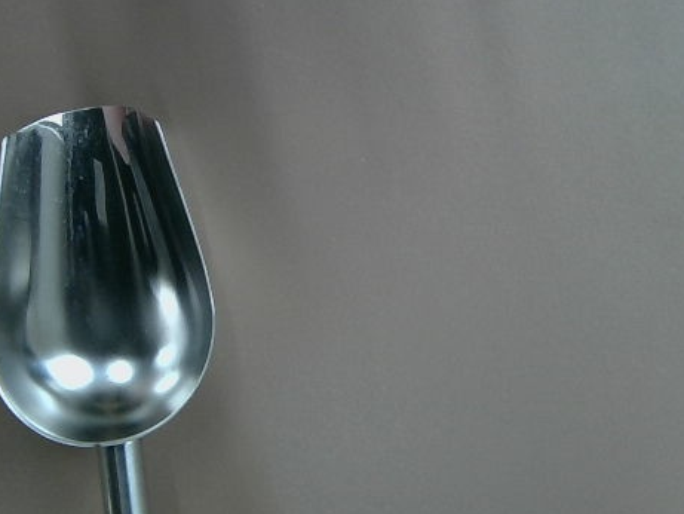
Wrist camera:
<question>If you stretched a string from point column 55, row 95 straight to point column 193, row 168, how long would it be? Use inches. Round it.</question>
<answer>Just about 3 inches.</answer>
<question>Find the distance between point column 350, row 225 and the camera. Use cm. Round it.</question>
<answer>Roughly 33 centimeters.</answer>
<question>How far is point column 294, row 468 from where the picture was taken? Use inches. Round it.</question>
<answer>It's about 14 inches away.</answer>
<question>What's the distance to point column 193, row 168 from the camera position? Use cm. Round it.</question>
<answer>32 centimeters from the camera.</answer>
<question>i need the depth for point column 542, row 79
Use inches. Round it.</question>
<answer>13 inches from the camera.</answer>
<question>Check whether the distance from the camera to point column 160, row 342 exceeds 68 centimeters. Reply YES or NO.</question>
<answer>NO</answer>
